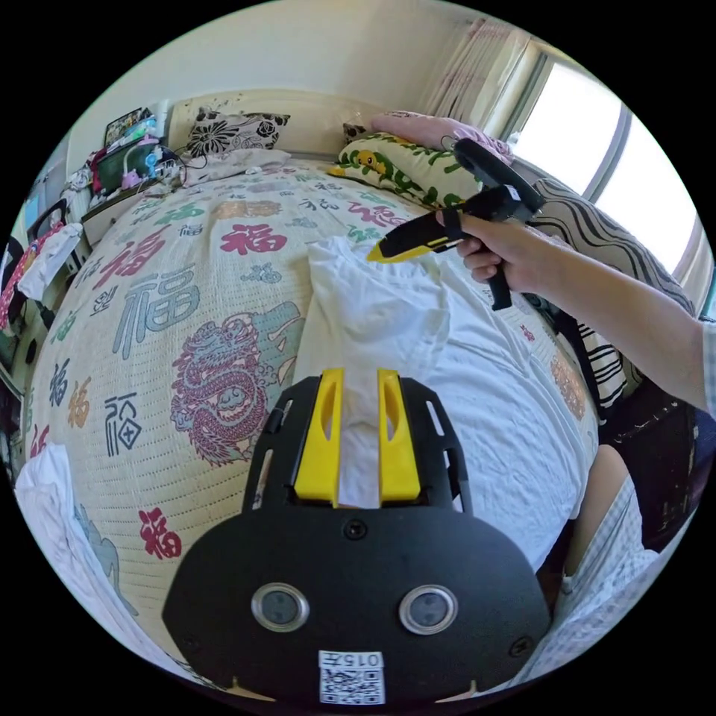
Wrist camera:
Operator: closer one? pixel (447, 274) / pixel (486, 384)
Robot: Pixel (486, 384) is nearer.
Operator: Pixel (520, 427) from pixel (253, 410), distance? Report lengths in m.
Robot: Close to 0.330 metres.
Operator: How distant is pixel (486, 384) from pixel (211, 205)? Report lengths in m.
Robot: Roughly 0.769 metres in a straight line.
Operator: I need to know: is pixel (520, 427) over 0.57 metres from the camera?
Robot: no
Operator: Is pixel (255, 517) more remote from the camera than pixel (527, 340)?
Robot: no
